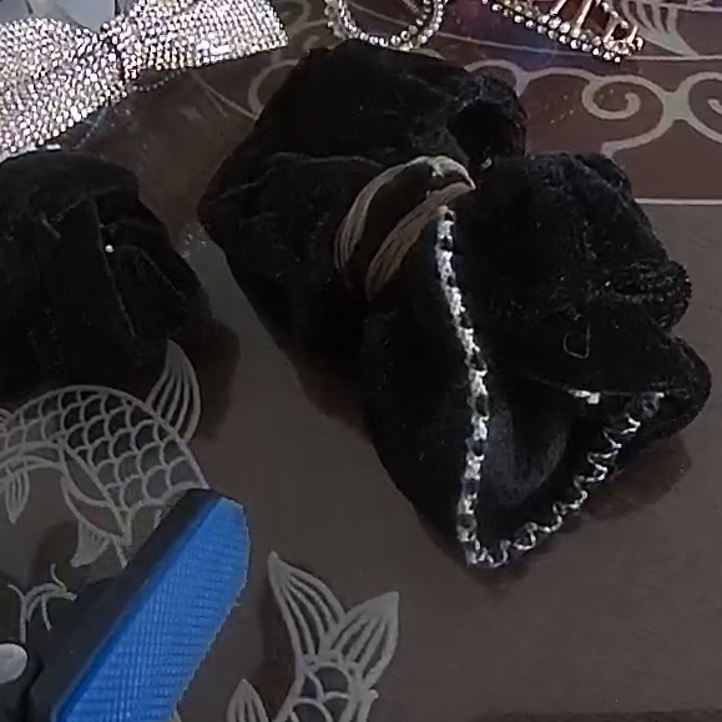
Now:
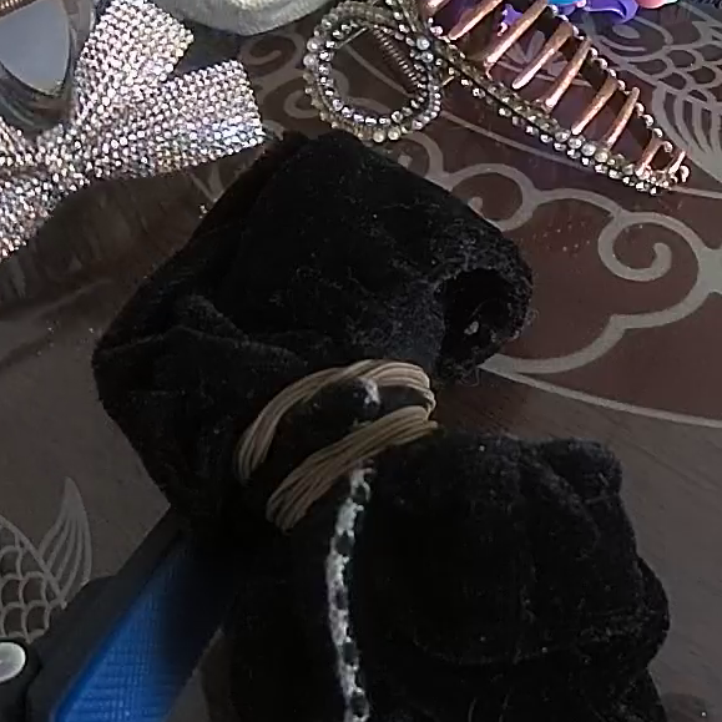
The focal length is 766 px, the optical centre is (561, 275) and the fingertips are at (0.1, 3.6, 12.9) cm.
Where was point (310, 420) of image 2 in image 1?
[395, 193]
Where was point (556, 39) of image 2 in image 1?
out of view
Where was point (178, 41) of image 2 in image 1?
out of view
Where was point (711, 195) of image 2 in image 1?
[662, 58]
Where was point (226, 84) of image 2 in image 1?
[258, 3]
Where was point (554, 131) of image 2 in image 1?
[536, 16]
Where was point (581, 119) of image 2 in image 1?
[556, 5]
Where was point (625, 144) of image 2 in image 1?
[591, 22]
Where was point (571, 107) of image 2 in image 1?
out of view
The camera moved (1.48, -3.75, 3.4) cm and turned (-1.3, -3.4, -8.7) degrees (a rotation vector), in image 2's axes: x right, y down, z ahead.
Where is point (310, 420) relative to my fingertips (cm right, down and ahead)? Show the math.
Match in image 1: (395, 193)
Lens distortion: noticeable, but triangulation still works here
Without the rotation = (395, 193) rotated by (1.3, 3.4, 8.7) degrees = (457, 156)
Parallax in y = 156 − 420 = -264 px
Pixels from centre = 156 − 275 = -119 px
Depth = (focal length × move down − pixels from centre × move ahead) / parallax = (766 × (-3.75) − (-119) × 3.4) / (-264) = (-2872.5 − (-404.6)) / (-264) = -2467.9 / (-264) = 9.3 cm
Right of the camera ≈ -3.2 cm
Down from the camera ≈ 1.9 cm
Offset = (right, down, depth) − fingertips = (-3.2, 1.9, 9.3) − (0.1, 3.6, 12.9) = (-3.3, -1.7, -3.6) cm
Between the fingers? no
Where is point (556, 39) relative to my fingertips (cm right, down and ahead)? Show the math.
Match in image 1: out of view, so can't triangulate
Depth ≈ 13.5 cm
Right of the camera = (x − centre x) × depth / focal length = (556 − 561) × 13.5 / 766 = -0.1 cm
Down from the camera = (y − centre y) × depth / focal length = (39 − 275) × 13.5 / 766 = -4.2 cm
Offset = (right, down, depth) − fingertips = (-0.1, -4.2, 13.5) − (0.1, 3.6, 12.9) = (-0.2, -7.8, 0.6) cm
Between the fingers? no
